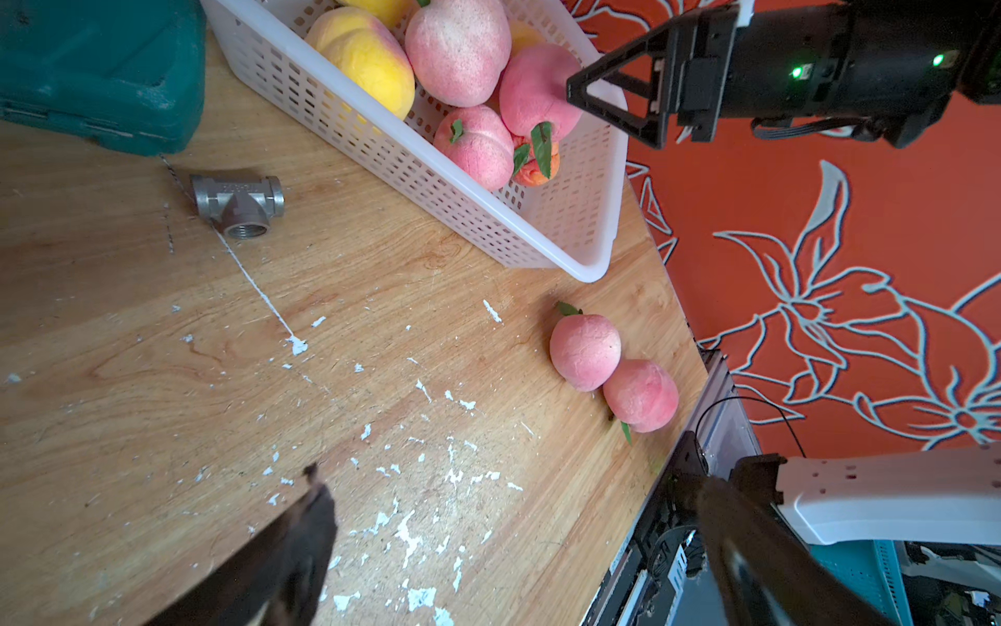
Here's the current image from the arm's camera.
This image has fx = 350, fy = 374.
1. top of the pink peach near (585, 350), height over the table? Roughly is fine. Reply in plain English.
It reaches 70 millimeters.
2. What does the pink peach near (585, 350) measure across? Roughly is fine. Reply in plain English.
Best guess: 71 millimeters.
